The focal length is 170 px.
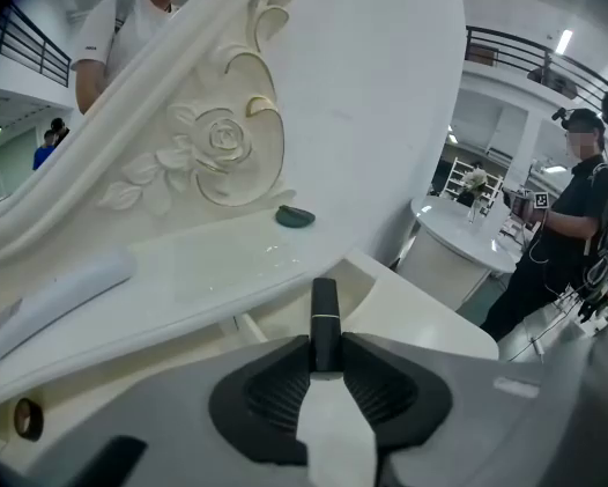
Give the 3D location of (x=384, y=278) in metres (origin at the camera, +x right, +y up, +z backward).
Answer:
(0.147, -0.064, -0.297)

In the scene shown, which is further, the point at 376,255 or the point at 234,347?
the point at 376,255

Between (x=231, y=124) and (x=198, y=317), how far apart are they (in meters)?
0.179

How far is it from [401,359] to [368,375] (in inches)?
0.83

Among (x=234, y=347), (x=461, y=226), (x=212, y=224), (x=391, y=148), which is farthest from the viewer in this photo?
(x=461, y=226)

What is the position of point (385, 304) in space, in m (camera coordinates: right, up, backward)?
(0.126, -0.095, -0.243)

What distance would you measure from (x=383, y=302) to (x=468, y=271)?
0.603m

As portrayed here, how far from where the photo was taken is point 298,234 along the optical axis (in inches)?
8.39

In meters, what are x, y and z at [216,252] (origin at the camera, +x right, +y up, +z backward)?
(-0.086, -0.009, -0.165)

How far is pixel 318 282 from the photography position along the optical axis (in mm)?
134

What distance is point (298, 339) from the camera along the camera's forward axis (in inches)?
3.78

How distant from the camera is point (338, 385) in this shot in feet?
0.475

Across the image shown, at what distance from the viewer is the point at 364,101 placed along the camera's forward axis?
31.6cm

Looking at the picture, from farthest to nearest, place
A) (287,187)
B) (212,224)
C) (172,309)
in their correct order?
1. (287,187)
2. (212,224)
3. (172,309)

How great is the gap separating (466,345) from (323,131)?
1.445 feet

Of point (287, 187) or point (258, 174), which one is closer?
point (258, 174)

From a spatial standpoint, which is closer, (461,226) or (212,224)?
(212,224)

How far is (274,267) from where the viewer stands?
0.519ft

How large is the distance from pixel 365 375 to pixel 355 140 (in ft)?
1.419

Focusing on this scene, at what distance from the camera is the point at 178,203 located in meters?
0.171

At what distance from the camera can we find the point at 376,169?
0.487 meters

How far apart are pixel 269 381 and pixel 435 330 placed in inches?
10.40

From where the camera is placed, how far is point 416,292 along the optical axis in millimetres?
270
